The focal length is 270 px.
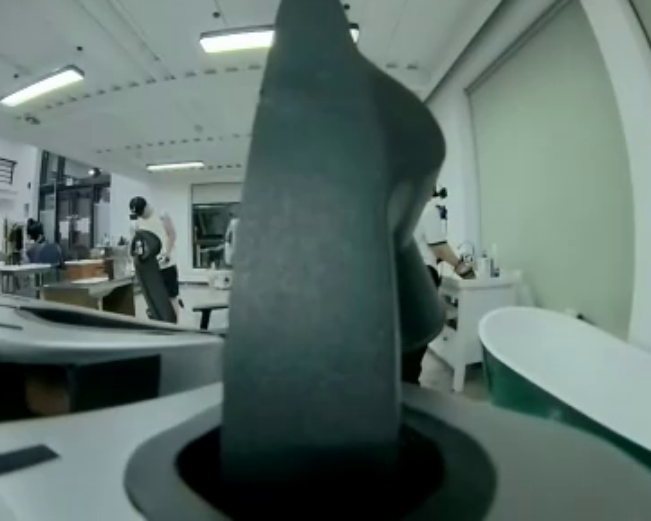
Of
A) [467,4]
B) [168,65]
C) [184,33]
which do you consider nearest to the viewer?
[467,4]

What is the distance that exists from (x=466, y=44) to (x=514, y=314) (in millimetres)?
2237

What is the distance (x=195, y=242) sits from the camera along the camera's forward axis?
14.699 ft

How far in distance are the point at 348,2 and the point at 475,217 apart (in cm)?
217.7

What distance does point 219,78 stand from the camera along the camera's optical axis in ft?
7.880

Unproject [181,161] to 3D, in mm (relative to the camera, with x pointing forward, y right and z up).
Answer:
(4169, -2498, 1687)

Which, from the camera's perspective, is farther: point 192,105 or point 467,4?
point 192,105

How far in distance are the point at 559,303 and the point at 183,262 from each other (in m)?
5.011

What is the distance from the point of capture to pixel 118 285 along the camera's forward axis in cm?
211.9

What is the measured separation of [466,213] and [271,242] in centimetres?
274.2

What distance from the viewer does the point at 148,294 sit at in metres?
1.247

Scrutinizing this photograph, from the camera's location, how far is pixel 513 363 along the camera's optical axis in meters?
0.881

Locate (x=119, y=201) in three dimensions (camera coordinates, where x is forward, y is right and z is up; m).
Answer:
(4.183, -3.766, 1.031)

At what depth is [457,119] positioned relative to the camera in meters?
2.374

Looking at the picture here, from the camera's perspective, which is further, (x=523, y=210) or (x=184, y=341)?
(x=523, y=210)

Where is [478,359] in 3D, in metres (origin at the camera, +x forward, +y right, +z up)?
(1.725, 1.059, -0.700)

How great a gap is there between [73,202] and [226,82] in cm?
423.5

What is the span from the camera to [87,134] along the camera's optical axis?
312.7 cm

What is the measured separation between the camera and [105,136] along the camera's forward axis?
3.344m

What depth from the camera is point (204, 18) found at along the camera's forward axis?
160.8 centimetres

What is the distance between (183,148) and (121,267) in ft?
9.289

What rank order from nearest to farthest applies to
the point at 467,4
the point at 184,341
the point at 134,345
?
the point at 134,345
the point at 184,341
the point at 467,4

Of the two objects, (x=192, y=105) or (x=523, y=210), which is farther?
(x=192, y=105)
